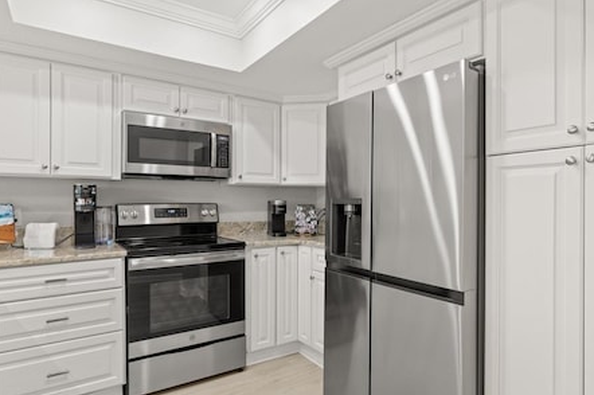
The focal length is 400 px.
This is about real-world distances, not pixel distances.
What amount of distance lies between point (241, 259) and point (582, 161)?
7.08 ft

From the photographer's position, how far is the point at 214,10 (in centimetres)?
260

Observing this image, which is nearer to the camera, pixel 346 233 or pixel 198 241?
pixel 346 233

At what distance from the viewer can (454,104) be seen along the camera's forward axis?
162 cm

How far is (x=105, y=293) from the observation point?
242cm

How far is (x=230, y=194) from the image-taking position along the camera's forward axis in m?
3.58

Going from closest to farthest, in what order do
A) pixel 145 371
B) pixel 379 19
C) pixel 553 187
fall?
pixel 553 187, pixel 379 19, pixel 145 371

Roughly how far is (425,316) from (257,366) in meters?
1.72

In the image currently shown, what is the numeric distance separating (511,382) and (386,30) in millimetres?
1775

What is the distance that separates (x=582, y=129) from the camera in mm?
1343

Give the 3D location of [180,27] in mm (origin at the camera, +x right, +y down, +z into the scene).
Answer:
(-746, -1096, 2645)

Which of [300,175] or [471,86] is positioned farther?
[300,175]

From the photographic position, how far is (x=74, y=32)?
7.63 feet

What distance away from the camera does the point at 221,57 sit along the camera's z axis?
2772mm

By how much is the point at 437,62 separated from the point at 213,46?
1.56 metres

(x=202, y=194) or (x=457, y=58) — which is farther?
(x=202, y=194)

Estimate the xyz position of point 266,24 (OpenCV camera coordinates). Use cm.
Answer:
(-18, -107, 250)

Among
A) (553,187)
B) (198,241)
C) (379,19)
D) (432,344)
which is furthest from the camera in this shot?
(198,241)

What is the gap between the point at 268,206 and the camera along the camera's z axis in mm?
3654

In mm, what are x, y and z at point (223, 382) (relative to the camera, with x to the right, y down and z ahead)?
(-504, 1288, 2743)

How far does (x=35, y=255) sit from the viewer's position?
228 cm

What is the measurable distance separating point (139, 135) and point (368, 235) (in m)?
1.77

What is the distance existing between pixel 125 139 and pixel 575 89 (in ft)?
8.43
